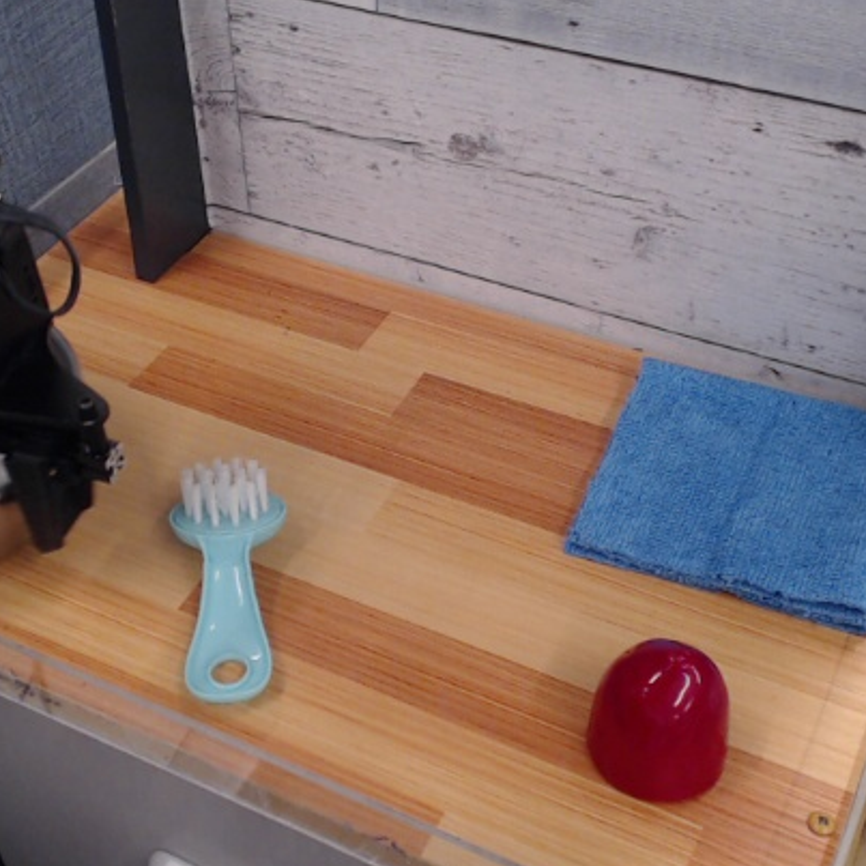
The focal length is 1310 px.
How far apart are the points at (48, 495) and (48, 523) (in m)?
0.018
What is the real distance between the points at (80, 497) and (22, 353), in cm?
6.0
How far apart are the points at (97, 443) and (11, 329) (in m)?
0.044
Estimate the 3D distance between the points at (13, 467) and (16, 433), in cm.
1.3
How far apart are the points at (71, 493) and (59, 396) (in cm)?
5.3
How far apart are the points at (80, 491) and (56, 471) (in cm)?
3.7
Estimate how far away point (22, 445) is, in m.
0.407
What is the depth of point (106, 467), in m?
0.410
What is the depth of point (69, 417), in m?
0.394
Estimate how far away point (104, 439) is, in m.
0.408
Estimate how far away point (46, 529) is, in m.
0.434
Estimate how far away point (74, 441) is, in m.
0.412
